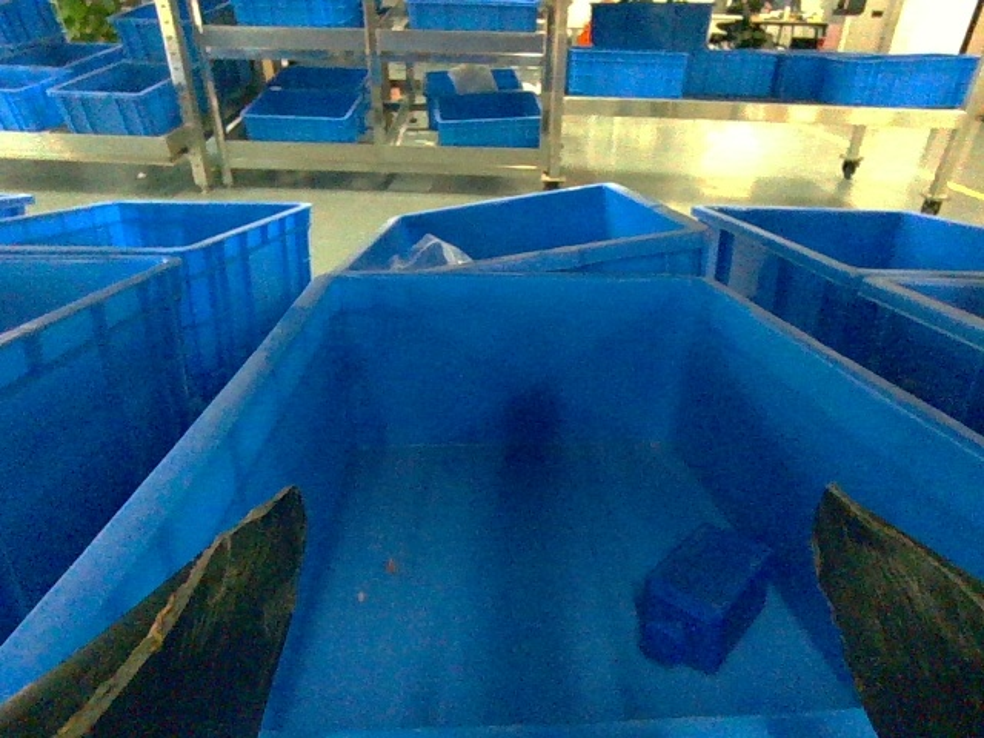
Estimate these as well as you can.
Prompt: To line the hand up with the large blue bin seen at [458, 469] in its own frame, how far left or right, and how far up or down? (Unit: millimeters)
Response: Left 46 mm and down 265 mm.

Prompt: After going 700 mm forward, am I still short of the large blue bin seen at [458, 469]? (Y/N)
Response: N.

